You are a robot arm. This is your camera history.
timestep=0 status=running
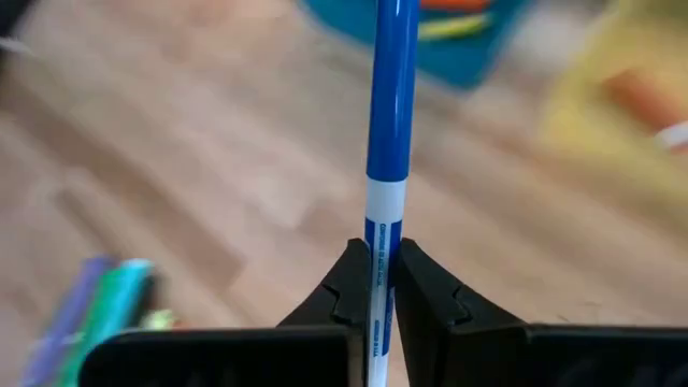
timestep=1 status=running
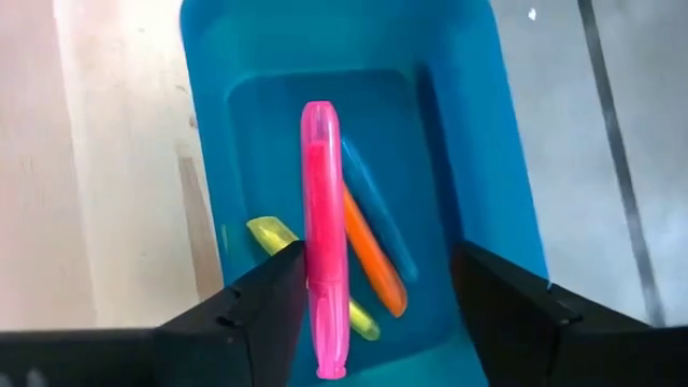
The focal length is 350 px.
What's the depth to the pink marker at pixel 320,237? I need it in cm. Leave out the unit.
10.5
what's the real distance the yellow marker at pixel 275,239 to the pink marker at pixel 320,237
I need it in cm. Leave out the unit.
7.2
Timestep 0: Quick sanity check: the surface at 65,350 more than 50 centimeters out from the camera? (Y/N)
N.
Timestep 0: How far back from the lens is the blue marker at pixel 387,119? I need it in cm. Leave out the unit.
9.0
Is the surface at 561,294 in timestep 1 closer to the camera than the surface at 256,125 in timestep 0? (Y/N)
Y.
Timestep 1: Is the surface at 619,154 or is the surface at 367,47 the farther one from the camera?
surface at 619,154
